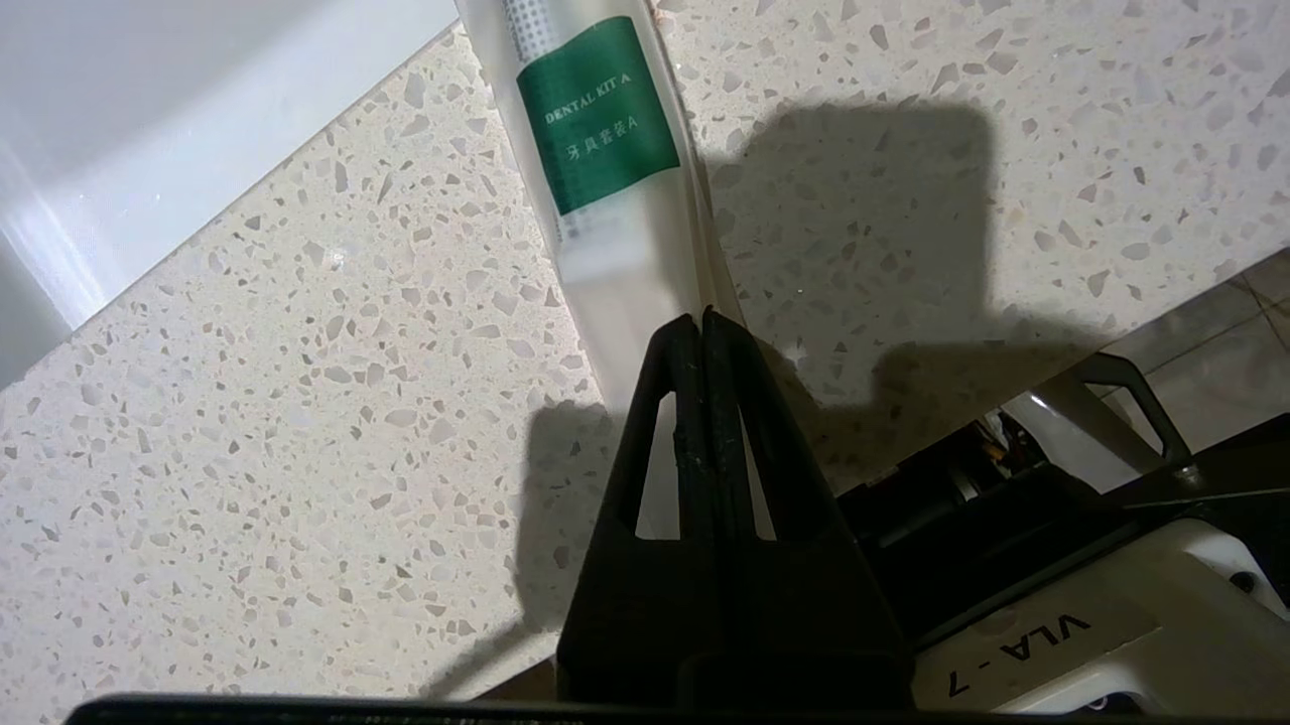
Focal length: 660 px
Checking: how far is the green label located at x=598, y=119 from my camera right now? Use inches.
Approximately 4.8 in

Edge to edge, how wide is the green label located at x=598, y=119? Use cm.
Approximately 2.5 cm

